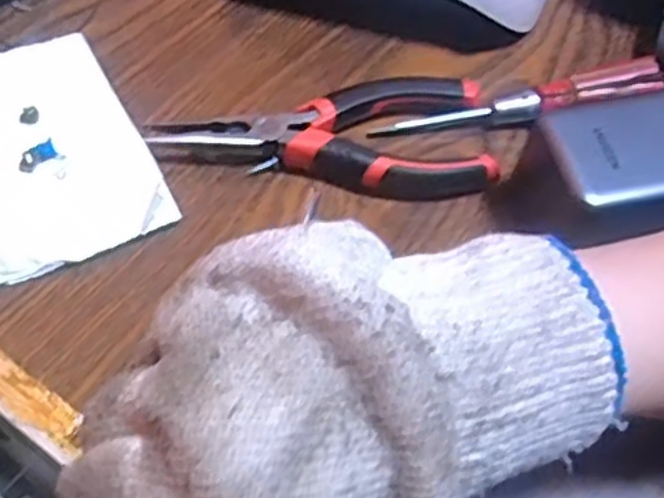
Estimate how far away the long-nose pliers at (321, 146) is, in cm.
37.4
